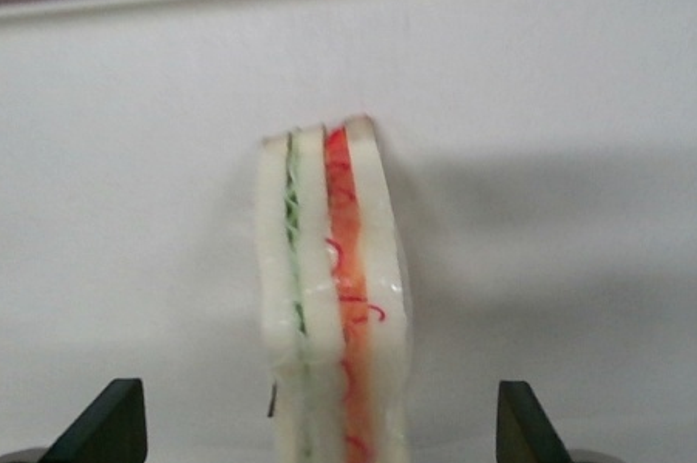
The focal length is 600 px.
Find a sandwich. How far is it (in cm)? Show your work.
Pixel: (331, 327)
Edge pixels: (264, 342), (411, 333)
Span in pixels = √((411 - 264)² + (342 - 333)²) = 147 px
True span ≈ 4.8 cm
Depth = focal length · true span / span in pixels = 600 · 4.8 / 147 = 19.6 cm
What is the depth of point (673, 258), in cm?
26.1
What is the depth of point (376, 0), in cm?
24.1
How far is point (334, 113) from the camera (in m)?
0.25
